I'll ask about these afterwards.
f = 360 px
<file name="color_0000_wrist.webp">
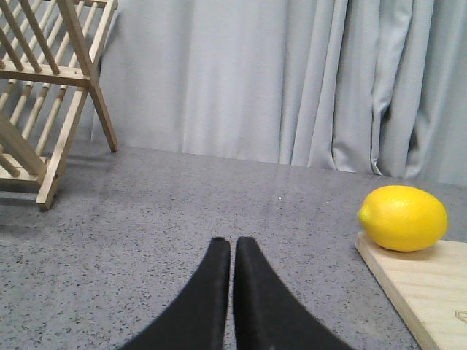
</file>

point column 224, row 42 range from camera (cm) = 68.3
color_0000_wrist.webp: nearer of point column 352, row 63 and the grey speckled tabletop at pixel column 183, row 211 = grey speckled tabletop at pixel column 183, row 211
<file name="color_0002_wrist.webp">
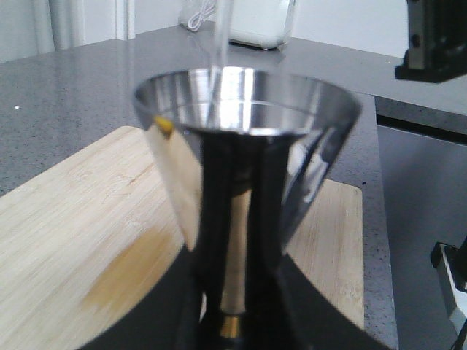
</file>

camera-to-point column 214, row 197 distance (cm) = 6.9
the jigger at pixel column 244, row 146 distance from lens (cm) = 6.1
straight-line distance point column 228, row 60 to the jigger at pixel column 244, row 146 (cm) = 83.4
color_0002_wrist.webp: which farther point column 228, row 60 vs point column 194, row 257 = point column 228, row 60
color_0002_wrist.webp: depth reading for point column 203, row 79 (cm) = 11.7
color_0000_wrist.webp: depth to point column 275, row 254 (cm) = 36.7
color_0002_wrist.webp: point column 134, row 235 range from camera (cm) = 26.5
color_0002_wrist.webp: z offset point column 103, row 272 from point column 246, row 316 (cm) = 14.7
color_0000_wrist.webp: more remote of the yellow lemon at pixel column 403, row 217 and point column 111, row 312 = yellow lemon at pixel column 403, row 217
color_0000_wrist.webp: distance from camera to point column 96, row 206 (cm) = 43.1
